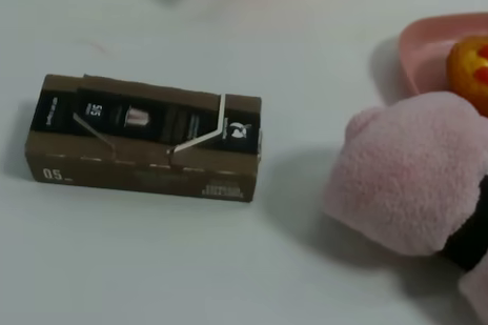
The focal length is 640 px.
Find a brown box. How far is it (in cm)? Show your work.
Pixel: (102, 133)
Endpoints: (32, 126), (260, 147)
Apparent size = sqrt((260 - 32)^2 + (147 - 126)^2) = 229 px
Actual size ≈ 15.2 cm
Distance from the camera = focal length * actual size / apparent size = 640 * 15.2 / 229 = 42.5 cm
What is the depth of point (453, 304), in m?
0.421
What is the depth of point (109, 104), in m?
0.435
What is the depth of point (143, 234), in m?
0.429
